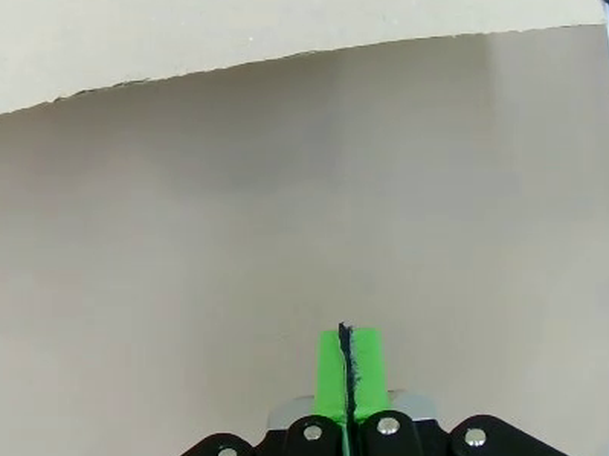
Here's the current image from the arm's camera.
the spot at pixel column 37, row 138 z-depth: 11.7 in
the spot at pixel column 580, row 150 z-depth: 12.8 in
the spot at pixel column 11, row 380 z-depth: 12.9 in
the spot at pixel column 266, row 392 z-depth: 13.4 in
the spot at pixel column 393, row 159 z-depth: 12.5 in
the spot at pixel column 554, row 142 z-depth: 12.7 in
